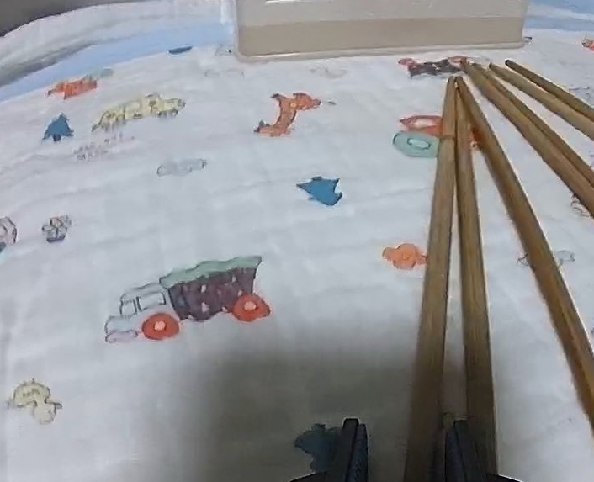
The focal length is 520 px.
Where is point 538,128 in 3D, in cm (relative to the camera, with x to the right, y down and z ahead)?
(11.2, -5.6, 22.3)

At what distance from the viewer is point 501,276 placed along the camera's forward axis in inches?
6.37

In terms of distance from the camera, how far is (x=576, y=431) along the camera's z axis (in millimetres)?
118

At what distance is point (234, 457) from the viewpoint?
0.12 m

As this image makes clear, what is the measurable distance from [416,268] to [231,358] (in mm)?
66

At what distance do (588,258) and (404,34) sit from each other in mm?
190

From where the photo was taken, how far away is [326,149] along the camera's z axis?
0.22m

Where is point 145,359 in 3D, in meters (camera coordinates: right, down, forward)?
(-0.046, 0.034, 0.148)

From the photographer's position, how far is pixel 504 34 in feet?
1.01

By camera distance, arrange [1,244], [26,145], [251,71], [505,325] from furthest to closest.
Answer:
[251,71] → [26,145] → [1,244] → [505,325]

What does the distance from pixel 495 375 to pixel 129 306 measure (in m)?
0.12

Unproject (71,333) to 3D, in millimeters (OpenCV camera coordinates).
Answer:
(-75, 27, 157)

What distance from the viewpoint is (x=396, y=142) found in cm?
22.3

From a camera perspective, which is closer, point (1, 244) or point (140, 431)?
point (140, 431)

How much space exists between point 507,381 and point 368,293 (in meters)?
0.05

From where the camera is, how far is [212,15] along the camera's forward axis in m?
0.35

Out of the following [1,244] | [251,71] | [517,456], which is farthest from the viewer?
[251,71]

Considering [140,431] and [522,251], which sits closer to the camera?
[140,431]

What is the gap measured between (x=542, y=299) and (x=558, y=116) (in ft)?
0.44

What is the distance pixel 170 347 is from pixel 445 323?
8.3 cm

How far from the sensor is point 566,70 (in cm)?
28.9

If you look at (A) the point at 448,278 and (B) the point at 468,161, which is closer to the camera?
(A) the point at 448,278

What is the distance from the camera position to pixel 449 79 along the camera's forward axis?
0.867 ft
